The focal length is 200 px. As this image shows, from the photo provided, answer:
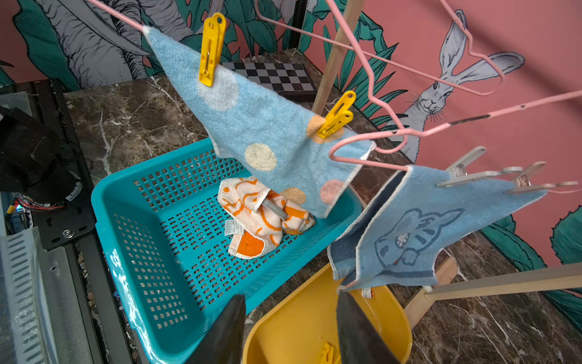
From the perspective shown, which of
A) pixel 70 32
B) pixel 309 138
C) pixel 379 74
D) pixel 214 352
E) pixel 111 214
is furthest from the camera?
pixel 379 74

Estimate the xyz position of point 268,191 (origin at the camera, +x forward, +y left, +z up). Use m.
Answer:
(0.384, 0.037, -0.008)

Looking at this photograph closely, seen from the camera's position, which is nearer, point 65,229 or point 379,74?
point 65,229

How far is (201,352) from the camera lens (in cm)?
6.2

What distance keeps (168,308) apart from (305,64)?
76.9 cm

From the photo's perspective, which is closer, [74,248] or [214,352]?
[214,352]

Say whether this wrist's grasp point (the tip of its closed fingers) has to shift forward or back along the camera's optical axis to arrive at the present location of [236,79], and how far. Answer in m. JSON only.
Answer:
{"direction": "forward", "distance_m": 0.113}

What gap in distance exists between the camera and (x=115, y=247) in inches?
10.00

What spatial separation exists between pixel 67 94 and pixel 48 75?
65 millimetres

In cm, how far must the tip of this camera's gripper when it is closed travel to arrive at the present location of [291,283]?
30.3

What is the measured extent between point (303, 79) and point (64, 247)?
2.148ft

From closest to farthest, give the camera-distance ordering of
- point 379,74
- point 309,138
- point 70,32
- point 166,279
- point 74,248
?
point 309,138 → point 166,279 → point 74,248 → point 70,32 → point 379,74

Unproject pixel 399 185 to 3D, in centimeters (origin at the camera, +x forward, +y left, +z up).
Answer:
(22.6, -12.4, 0.2)

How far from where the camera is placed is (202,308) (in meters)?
0.33

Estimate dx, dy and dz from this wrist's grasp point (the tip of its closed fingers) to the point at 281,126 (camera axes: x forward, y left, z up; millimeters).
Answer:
(135, 9, 114)

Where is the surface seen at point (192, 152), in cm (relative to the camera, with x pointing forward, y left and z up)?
(35.0, 16.5, 5.6)

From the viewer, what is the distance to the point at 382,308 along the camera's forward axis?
1.170 feet

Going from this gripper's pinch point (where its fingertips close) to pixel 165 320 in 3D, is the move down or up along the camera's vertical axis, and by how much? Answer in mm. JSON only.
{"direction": "down", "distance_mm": 104}

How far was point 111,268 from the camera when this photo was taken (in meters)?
0.24

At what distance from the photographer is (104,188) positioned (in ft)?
0.94

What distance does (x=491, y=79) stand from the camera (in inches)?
17.00

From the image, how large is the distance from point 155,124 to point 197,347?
1.774 ft

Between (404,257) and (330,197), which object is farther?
(404,257)

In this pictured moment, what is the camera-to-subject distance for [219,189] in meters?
0.41

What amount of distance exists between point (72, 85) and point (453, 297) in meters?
0.95

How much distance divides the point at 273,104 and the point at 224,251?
269mm

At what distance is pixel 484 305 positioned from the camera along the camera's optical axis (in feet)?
1.41
